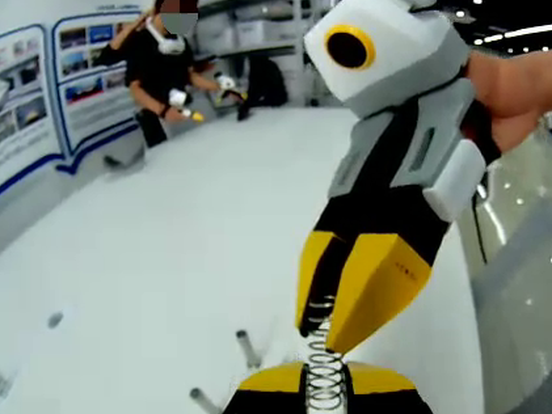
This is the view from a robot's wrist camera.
From the camera, how far is the surface at [147, 211]?
61.4 centimeters
Say how much deeper the surface at [466, 20] sits than the surface at [203, 55].
108.6 centimeters
What's the depth of the surface at [327, 337] in this frame?
9.4 centimeters
Depth of the surface at [296, 24] from the viewer?
179.7 centimeters
What's the depth of the surface at [320, 227] in this frame?
13.6 centimeters
how far is it the surface at [320, 227] to the surface at [203, 55]
275.3 centimeters
